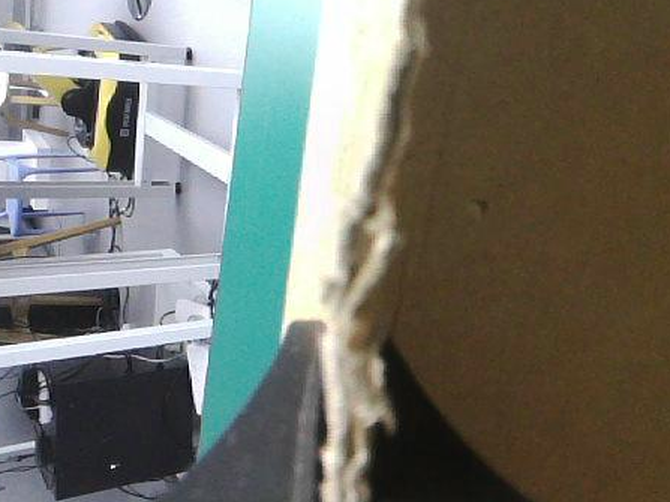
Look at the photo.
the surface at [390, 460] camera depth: 80 mm
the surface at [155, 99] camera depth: 3053 mm
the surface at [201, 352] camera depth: 2374 mm
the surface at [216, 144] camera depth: 2711 mm
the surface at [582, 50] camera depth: 91 mm
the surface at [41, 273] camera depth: 2007 mm
